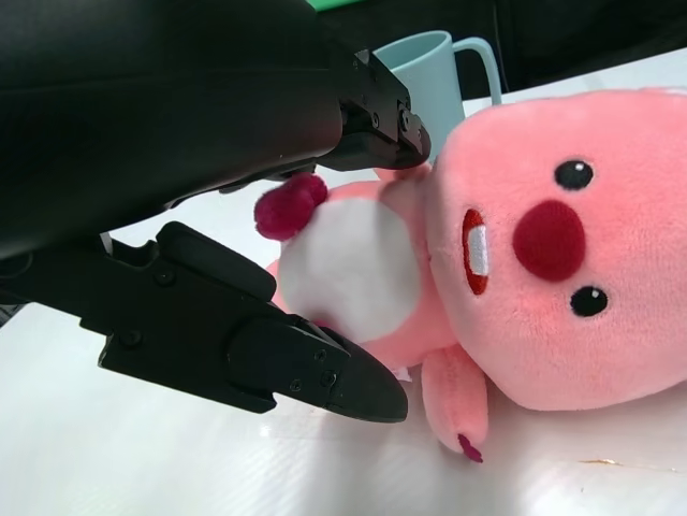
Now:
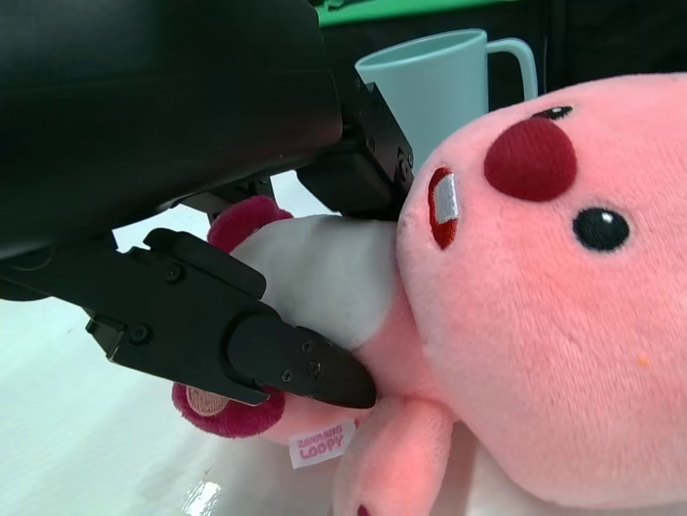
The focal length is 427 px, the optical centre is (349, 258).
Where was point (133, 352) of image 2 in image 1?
on the gripper
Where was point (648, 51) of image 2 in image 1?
[594, 19]
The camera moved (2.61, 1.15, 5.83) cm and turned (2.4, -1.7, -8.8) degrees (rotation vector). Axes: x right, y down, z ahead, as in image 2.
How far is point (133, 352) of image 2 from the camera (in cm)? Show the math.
Same point in image 1: it moves with the camera, so can't triangulate
Depth ~ 7.8 cm
